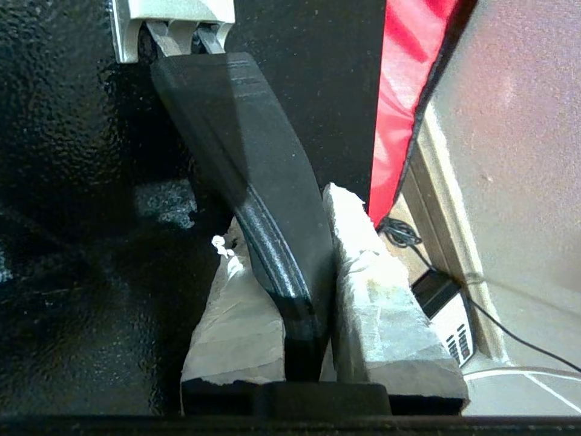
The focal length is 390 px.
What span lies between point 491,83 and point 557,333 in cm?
32.7

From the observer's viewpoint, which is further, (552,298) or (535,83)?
(552,298)

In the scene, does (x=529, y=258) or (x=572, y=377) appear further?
(x=572, y=377)

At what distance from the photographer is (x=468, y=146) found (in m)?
0.353

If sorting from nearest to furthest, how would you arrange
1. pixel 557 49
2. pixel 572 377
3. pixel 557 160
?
pixel 557 49 → pixel 557 160 → pixel 572 377

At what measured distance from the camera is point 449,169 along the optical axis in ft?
1.291

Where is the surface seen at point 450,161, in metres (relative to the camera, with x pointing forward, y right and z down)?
(0.387, 0.154, -0.054)

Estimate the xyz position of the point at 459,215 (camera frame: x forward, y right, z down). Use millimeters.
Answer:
(440, 185, -2)

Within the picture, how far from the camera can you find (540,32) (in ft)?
0.791

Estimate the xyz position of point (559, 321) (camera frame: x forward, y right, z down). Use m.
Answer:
(0.439, 0.291, 0.112)

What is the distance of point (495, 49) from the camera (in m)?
0.270

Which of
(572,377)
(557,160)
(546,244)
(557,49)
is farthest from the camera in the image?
(572,377)

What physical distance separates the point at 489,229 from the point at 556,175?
11.8 centimetres

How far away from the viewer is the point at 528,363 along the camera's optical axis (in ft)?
1.867

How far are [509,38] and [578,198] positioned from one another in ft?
0.446

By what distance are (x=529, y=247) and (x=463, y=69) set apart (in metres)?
0.194

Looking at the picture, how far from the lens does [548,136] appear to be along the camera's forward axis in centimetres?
28.7

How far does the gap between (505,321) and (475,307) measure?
4.0cm

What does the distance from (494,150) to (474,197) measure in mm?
75

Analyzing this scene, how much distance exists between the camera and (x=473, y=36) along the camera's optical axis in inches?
10.80

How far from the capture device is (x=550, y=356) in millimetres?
512

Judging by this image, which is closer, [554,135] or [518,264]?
[554,135]

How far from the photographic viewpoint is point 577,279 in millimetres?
370
